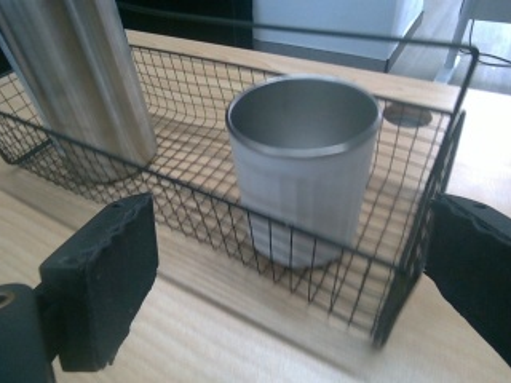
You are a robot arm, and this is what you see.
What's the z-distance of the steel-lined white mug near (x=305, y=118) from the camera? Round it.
around 24 centimetres
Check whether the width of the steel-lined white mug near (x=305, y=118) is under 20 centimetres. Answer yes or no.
yes
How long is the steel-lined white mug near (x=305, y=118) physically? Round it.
around 13 centimetres
